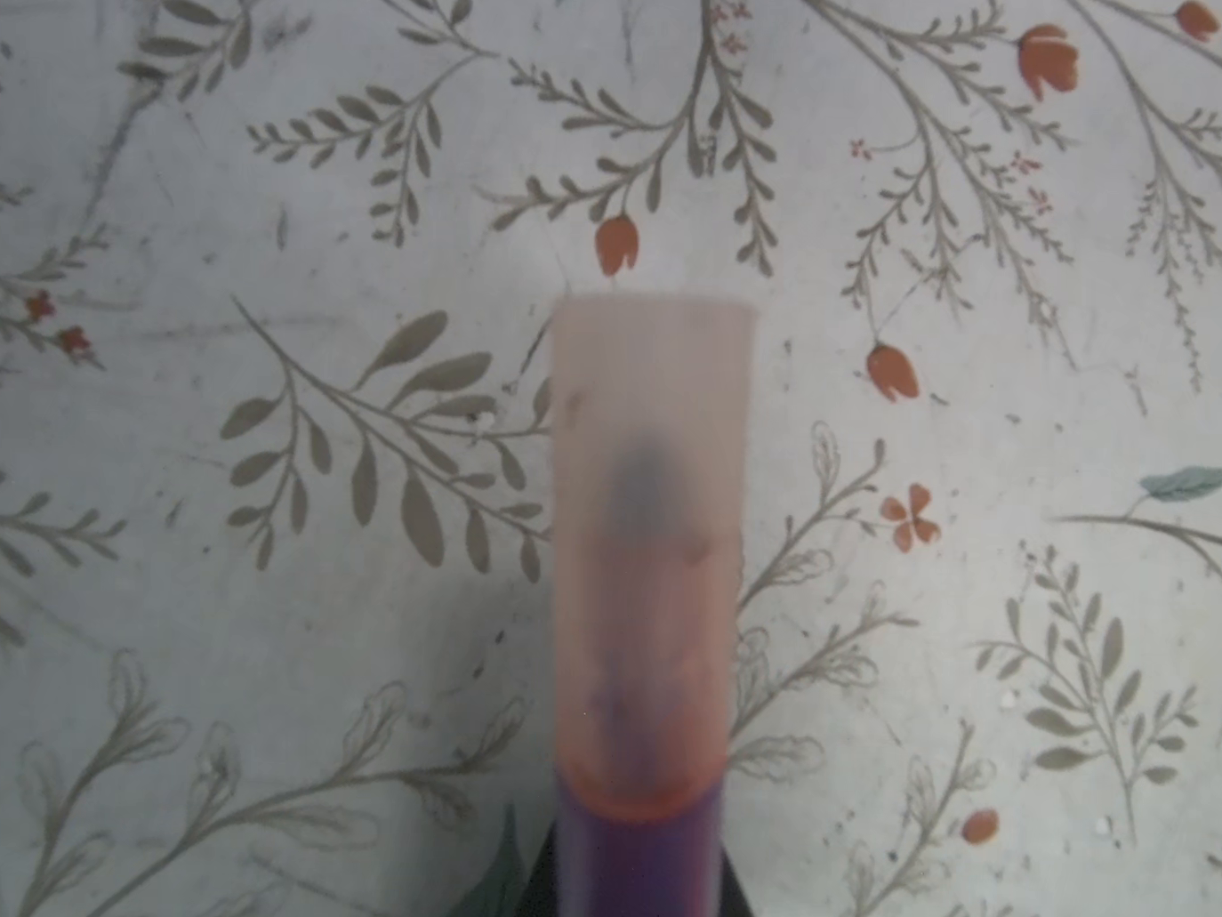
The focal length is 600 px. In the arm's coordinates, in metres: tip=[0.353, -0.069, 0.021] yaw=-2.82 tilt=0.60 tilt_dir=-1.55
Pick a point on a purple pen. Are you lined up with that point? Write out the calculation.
Purple pen: pixel (637, 888)
Going straight down, the gripper lands at: (622, 822)
Gap right in the image: about -0.003 m
Gap up in the image: about 0.002 m
Image right, in the arm's axes = (cos(yaw), sin(yaw)) = (cos(-2.82), sin(-2.82)) = (-0.949, -0.316)
Image up, in the arm's axes = (-sin(yaw), cos(yaw)) = (0.316, -0.949)
Move = gap right * image right + gap up * image up = -0.003 * (-0.949, -0.316) + 0.002 * (0.316, -0.949) = (0.003, -0.001) m
New position = tip + move = (0.353, -0.069) + (0.003, -0.001) = (0.356, -0.070) m
Length of the move = sqrt(0.003^2 + (-0.001)^2) = 0.003 m
Lined up (within 0.02 m)? 0.003 < 0.02, so yes
